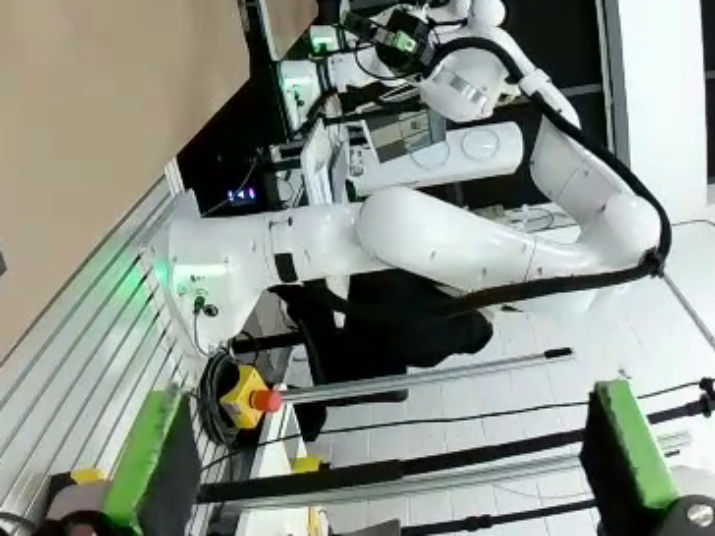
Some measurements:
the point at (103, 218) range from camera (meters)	0.538
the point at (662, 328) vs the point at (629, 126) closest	point at (662, 328)
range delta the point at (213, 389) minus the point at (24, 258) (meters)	0.656
